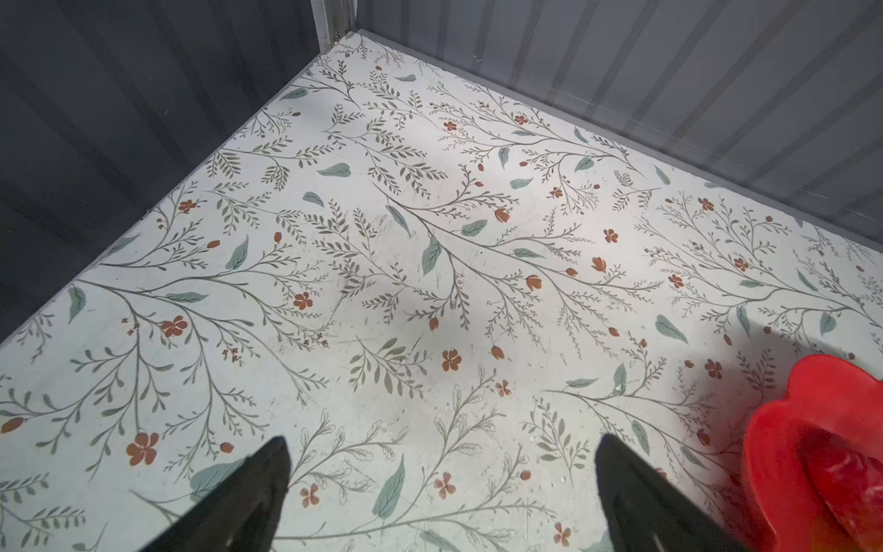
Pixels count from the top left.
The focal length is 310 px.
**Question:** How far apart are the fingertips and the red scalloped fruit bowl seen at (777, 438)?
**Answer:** About 306 mm

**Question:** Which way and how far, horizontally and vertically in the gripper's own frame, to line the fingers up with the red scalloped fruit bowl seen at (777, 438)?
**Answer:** Right: 262 mm, down: 125 mm

